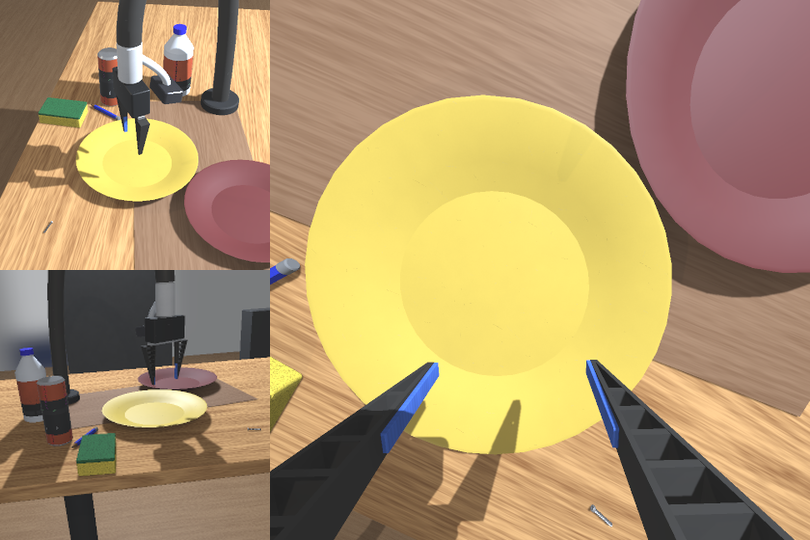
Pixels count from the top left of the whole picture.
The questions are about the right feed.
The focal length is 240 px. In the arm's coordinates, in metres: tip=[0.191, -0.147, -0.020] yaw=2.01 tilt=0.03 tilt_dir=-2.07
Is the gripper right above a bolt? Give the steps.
Bolt: pixel (600, 515)
Going straight down, the gripper lands at: (523, 312)
Error right in the picture ≈ 0.065 m
Error up in the picture ≈ -0.190 m
Picture right, in the arm's axes = (cos(yaw), sin(yaw)) = (cos(2.01), sin(2.01)) = (-0.425, 0.905)
Picture up, in the arm's axes = (-sin(yaw), cos(yaw)) = (-0.905, -0.425)
Move = error right · picture right + error up · picture up = 0.065 · (-0.425, 0.905) + (-0.190) · (-0.905, -0.425) = (0.144, 0.140) m
Goal = tip + move = (0.191, -0.147) + (0.144, 0.140) = (0.335, -0.007) m
Distance to move = √(0.144² + 0.140²) = 0.201 m
Lined up (within 0.02 m)? 0.201 ≥ 0.02, so no
